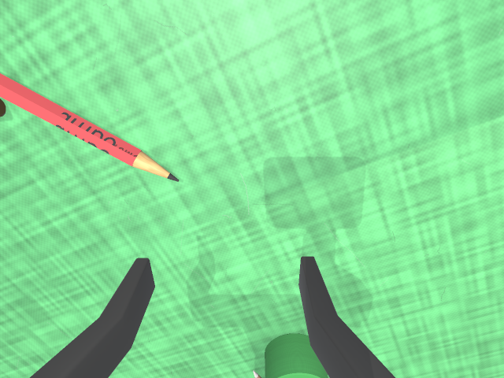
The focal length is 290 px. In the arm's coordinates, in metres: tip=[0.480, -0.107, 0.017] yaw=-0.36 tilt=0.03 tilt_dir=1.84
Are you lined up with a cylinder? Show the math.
Cylinder: pixel (292, 358)
Going straight down, the gripper lands at: (236, 199)
Offset right in the picture: about 0.032 m
Offset up in the picture: about -0.102 m
Picture right, in the arm's axes = (cos(yaw), sin(yaw)) = (cos(-0.36), sin(-0.36)) = (0.936, -0.352)
Picture up, in the arm's axes = (-sin(yaw), cos(yaw)) = (0.352, 0.936)
Move = offset right * picture right + offset up * picture up = 0.032 * (0.936, -0.352) + (-0.102) * (0.352, 0.936) = (-0.006, -0.107) m
Target = tip + move = (0.480, -0.107) + (-0.006, -0.107) = (0.474, -0.214) m
Distance to move = sqrt((-0.006)^2 + (-0.107)^2) = 0.107 m
Lined up (within 0.02 m)? 0.107 >= 0.02, so no
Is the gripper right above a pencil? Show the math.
Pencil: pixel (79, 127)
Going straight down, the gripper lands at: (236, 199)
Offset right in the picture: about -0.068 m
Offset up in the picture: about 0.041 m
Picture right, in the arm's axes = (cos(yaw), sin(yaw)) = (cos(-0.36), sin(-0.36)) = (0.936, -0.352)
Picture up, in the arm's axes = (-sin(yaw), cos(yaw)) = (0.352, 0.936)
Move = offset right * picture right + offset up * picture up = -0.068 * (0.936, -0.352) + 0.041 * (0.352, 0.936) = (-0.049, 0.062) m
Target = tip + move = (0.480, -0.107) + (-0.049, 0.062) = (0.431, -0.045) m
Distance to move = sqrt((-0.049)^2 + 0.062^2) = 0.079 m
Lined up (within 0.02 m)? 0.079 >= 0.02, so no
